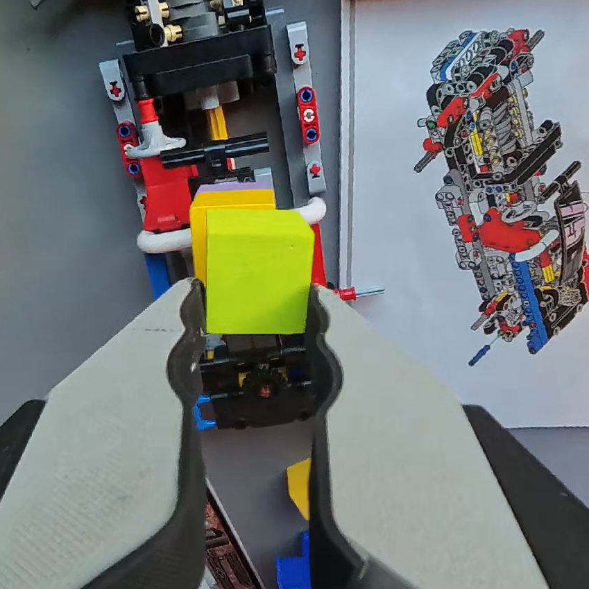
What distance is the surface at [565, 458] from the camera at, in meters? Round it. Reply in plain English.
Along the camera's viewing axis, the surface at [565, 458] is 0.36 m out.
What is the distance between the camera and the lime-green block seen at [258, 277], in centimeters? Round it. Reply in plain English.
Seen from the camera, the lime-green block seen at [258, 277] lies at a depth of 14 cm.
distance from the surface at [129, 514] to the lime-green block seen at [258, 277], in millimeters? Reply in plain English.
The estimated distance from the lime-green block seen at [258, 277] to the surface at [129, 514] is 74 mm.
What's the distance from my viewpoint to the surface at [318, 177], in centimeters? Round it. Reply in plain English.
The depth of the surface at [318, 177] is 27 cm.
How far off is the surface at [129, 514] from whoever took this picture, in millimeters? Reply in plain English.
The surface at [129, 514] sits 70 mm from the camera.
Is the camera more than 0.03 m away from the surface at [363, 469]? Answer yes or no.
yes
